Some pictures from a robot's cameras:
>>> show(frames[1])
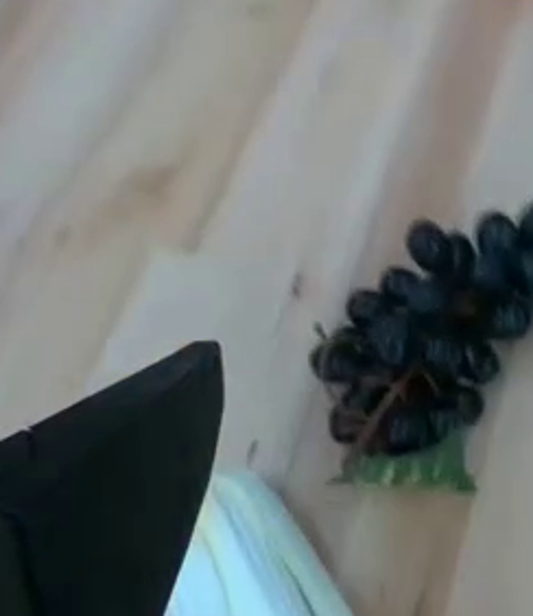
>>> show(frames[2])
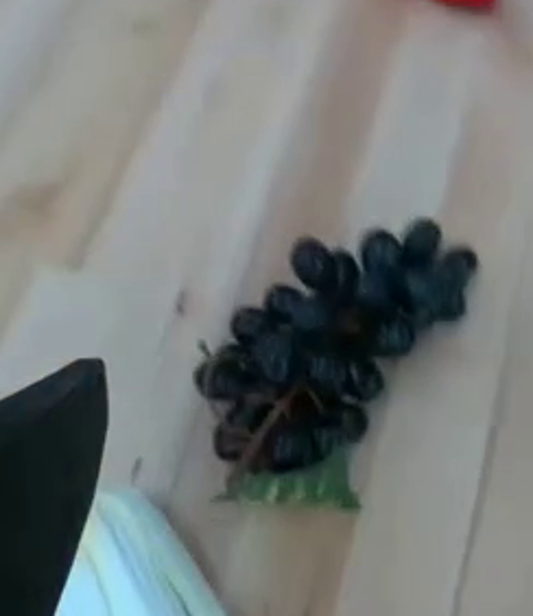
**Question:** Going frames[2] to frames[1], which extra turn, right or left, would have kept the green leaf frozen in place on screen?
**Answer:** Right.

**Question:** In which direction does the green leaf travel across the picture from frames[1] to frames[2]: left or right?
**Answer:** Left.

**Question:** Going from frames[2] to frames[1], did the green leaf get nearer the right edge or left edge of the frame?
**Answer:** Right edge.

